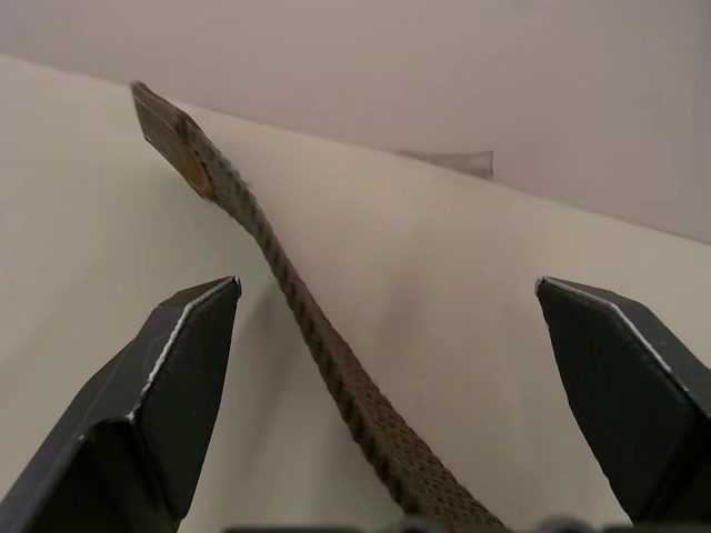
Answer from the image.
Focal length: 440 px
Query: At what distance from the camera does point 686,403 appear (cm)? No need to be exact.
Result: About 6 centimetres.
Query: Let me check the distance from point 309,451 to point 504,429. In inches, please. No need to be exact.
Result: It's about 2 inches.
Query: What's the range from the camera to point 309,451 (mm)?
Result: Point 309,451 sits about 91 millimetres away.
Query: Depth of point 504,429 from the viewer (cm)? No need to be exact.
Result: It's roughly 10 centimetres from the lens.
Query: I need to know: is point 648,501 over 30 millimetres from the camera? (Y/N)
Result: Y
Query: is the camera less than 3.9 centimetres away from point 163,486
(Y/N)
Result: N
